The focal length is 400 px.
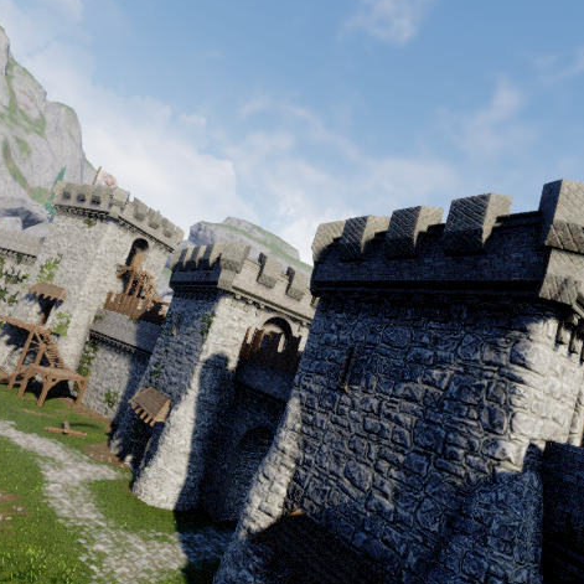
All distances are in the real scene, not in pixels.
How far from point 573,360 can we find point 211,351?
66.4 ft

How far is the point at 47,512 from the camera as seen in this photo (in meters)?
19.5

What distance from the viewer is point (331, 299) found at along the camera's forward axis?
17612 millimetres

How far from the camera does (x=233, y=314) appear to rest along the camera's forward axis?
2714 centimetres

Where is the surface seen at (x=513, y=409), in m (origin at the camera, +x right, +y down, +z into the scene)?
(5.88, 3.13, 10.12)

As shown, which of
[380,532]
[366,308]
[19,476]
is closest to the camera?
[380,532]

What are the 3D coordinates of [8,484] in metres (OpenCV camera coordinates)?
(-15.17, 10.35, 21.23)

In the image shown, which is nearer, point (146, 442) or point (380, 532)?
point (380, 532)

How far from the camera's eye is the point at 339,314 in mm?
16863

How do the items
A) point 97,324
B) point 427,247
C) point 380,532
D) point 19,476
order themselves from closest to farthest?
point 380,532 < point 427,247 < point 19,476 < point 97,324

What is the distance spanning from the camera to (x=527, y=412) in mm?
10025

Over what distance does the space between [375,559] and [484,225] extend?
10.6m

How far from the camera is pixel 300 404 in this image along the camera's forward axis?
16683 millimetres

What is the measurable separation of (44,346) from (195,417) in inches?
987

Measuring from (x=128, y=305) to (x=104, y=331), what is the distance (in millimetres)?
3720

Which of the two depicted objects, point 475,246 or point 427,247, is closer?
point 475,246

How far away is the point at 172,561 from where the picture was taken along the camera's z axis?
18329 mm

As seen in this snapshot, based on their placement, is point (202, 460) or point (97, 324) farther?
point (97, 324)

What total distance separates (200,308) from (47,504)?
14.3 meters

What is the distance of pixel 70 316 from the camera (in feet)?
144

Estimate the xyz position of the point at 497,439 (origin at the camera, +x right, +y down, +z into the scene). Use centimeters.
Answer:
(547, 393, 1012)

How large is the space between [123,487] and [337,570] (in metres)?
18.3

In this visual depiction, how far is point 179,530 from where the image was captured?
21.5m
